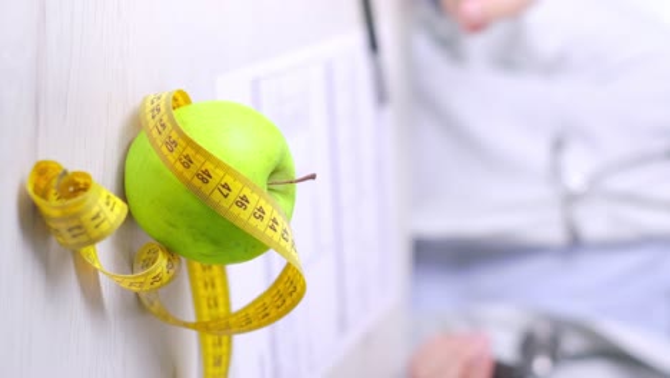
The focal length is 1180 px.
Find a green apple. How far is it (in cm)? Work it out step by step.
Location: (191, 212)
Opposite edges: (149, 234), (274, 125)
Size in the image = sqrt((274 - 149)^2 + (234 - 125)^2) = 166 px
True size ≈ 7.8 cm
Depth = focal length * true size / size in the image = 1180 * 7.8 / 166 = 55.4 cm
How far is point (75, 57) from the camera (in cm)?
53.0
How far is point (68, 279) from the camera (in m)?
0.53
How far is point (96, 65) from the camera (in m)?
0.54
